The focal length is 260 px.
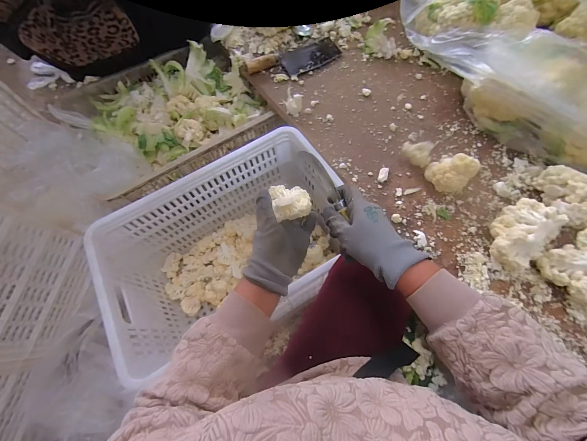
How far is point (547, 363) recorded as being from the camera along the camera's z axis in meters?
0.220

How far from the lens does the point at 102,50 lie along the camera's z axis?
2.168 feet

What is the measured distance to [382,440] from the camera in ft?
0.571

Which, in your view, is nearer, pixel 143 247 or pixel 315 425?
pixel 315 425

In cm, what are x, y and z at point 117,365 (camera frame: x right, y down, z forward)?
(-28.6, 23.5, 42.7)

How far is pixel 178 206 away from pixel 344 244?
45.1 cm

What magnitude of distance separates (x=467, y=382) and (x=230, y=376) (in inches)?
9.46

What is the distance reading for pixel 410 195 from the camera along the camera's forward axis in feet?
1.822

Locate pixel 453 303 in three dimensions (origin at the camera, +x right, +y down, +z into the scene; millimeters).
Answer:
(160, 83, 263)

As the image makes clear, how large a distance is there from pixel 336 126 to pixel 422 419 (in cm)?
58.1

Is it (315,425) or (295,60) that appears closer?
(315,425)

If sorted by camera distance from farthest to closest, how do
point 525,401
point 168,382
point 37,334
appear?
point 37,334, point 168,382, point 525,401

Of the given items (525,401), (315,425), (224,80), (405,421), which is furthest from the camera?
(224,80)

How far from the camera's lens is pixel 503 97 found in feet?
1.756

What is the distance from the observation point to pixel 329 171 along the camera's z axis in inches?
22.59

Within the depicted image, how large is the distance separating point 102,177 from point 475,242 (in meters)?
0.798

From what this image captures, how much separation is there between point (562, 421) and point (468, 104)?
59.9 centimetres

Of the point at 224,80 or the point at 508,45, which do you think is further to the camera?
the point at 224,80

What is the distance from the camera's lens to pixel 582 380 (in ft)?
0.697

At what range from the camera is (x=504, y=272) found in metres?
0.481

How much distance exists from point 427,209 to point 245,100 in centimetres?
57.9

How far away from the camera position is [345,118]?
64.2cm

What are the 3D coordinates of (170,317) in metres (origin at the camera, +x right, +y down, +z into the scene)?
(-0.313, 0.247, 0.669)
